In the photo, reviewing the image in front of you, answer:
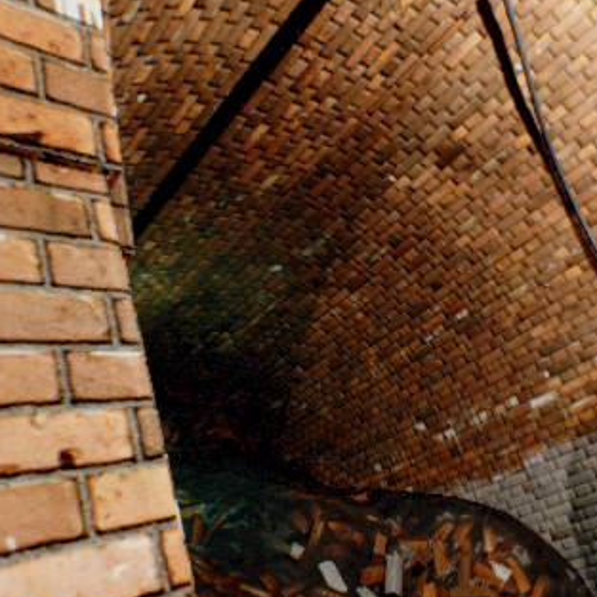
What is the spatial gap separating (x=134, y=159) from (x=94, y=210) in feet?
11.0

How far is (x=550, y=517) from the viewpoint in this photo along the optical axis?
492 centimetres

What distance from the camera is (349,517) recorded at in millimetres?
5309

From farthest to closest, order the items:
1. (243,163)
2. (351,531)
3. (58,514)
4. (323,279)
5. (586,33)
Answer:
(323,279), (351,531), (243,163), (586,33), (58,514)

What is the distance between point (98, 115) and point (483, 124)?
3866 millimetres

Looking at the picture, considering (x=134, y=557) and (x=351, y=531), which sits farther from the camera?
(x=351, y=531)

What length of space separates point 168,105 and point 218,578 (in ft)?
10.9

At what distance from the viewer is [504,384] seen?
5.31 m

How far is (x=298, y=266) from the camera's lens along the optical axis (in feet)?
19.4

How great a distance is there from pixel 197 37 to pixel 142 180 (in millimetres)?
1359

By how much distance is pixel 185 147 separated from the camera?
446cm

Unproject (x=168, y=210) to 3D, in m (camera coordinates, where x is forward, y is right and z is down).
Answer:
(4.88, -0.91, -0.63)

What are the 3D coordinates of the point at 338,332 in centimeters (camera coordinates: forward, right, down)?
(633, 45, 37)

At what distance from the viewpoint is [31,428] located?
0.87 metres

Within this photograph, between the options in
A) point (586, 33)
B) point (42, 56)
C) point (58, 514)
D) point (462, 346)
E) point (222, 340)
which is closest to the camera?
point (58, 514)

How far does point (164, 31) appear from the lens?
3.29 m

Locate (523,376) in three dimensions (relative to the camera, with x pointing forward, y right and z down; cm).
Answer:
(516, 202, 70)

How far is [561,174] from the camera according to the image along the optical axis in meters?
4.45

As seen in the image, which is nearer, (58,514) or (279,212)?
(58,514)

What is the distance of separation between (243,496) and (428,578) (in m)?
1.87

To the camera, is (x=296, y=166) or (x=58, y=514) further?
(x=296, y=166)

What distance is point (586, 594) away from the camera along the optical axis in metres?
4.51

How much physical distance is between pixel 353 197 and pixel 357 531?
2.89 m
